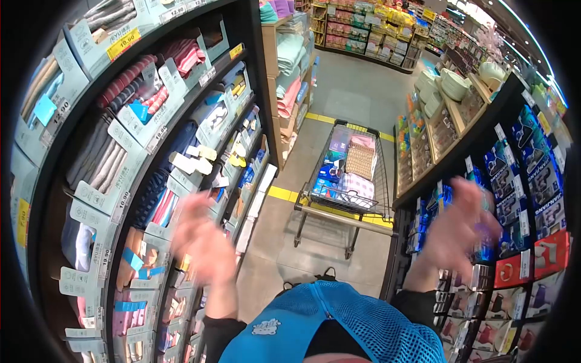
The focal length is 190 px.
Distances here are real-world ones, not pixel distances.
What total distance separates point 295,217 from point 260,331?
146.1cm

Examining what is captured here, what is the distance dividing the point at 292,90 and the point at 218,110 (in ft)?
2.148

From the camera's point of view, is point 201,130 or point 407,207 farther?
point 407,207

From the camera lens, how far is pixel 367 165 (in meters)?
1.100

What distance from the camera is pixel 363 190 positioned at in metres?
1.055

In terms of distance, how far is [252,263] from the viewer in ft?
4.800

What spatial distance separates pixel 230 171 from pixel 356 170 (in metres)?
0.724

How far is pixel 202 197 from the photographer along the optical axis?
2.300 ft

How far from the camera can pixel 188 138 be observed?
0.545m

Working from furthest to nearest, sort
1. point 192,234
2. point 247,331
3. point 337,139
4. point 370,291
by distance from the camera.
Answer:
point 370,291 > point 337,139 > point 247,331 > point 192,234

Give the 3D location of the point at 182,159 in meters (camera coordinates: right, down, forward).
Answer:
(-0.359, -0.091, 0.514)

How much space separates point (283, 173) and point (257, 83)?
3.392 feet

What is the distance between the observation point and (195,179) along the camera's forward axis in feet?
2.049

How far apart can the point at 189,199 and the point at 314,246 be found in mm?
1187

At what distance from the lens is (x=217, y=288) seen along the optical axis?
0.288 meters

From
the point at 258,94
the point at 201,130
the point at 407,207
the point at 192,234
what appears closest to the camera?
the point at 192,234

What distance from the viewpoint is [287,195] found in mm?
1704

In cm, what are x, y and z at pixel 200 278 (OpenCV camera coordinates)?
(-12.1, 11.6, 19.7)

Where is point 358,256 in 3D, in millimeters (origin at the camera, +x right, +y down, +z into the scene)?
(564, 599, 1480)

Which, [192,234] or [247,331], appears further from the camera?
[247,331]

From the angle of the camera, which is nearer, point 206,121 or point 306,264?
point 206,121

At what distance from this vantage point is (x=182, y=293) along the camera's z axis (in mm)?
621

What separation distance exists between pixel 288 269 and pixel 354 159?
1.016 meters
